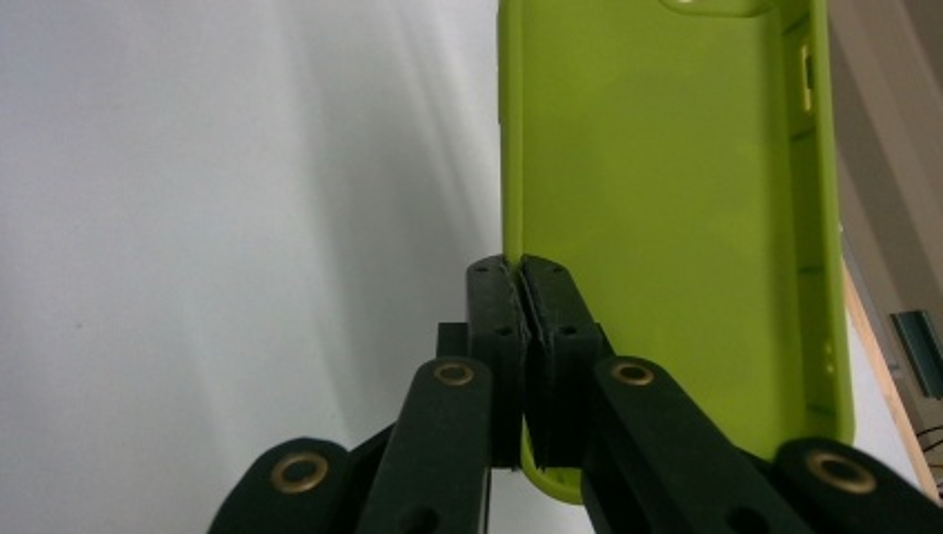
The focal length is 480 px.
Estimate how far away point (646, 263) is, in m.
0.10
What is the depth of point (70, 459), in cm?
11.1
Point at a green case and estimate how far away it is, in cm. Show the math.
Position in the image: (666, 99)
Edges: (503, 237), (838, 216)
Size in pixels = √((838 - 503)² + (237 - 216)²) = 336 px
Real size ≈ 6.6 cm
Depth = focal length × real size / size in pixels = 480 × 6.6 / 336 = 9.4 cm
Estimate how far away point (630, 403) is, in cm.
6.4
